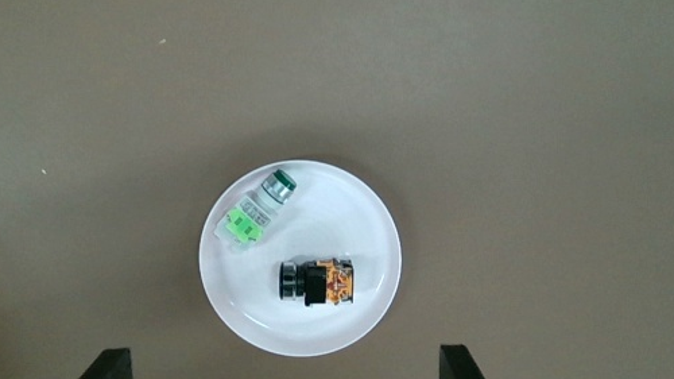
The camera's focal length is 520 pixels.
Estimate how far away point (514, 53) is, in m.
0.47
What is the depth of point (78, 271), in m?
0.50
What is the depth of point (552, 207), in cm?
48.0
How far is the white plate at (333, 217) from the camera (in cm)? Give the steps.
Physical size ≈ 18.5 cm
Edge pixels: (200, 258), (401, 258)
Size in the image = 401 − 200 = 201 px
Depth = focal length × physical size / size in the image = 520 × 18.5 / 201 = 47.9 cm
